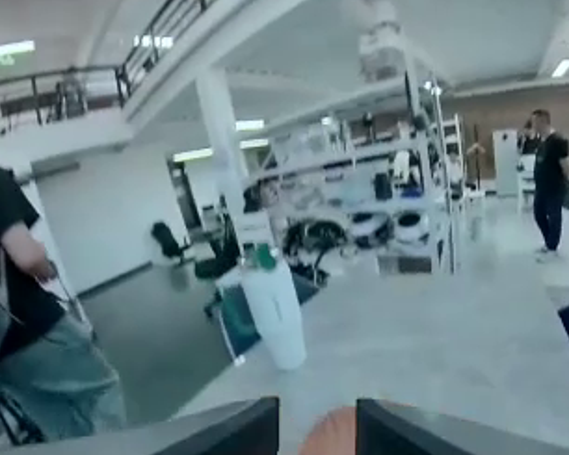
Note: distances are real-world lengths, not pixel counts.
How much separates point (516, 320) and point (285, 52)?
12.412 ft

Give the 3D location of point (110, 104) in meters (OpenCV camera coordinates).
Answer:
(-3.108, -2.222, 4.592)

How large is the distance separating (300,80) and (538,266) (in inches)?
167.27

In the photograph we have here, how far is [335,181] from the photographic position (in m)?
2.19

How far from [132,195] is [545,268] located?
21.988 ft

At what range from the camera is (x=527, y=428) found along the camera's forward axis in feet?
0.77

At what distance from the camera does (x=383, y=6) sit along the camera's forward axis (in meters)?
1.66

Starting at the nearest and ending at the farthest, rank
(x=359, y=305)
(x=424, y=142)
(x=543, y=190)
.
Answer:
(x=359, y=305) < (x=424, y=142) < (x=543, y=190)

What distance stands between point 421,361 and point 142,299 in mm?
4103

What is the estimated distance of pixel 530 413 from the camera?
0.25 m

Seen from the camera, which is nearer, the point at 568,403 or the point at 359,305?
the point at 568,403

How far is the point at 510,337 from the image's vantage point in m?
0.41

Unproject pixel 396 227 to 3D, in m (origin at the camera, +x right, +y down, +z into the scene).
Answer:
(0.848, -0.013, 2.028)

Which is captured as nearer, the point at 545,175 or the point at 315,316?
the point at 315,316

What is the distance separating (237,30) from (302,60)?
1.56 meters

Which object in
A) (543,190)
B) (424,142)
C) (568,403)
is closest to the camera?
(568,403)

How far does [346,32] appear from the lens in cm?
290.8

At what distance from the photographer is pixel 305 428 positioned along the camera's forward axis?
37.3 cm

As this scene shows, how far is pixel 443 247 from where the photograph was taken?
6.827 ft

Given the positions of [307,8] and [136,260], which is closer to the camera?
[307,8]

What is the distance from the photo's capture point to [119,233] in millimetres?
5298

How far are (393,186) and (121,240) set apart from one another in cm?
520.0

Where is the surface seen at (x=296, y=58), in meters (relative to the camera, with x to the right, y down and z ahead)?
(0.116, -2.274, 3.561)
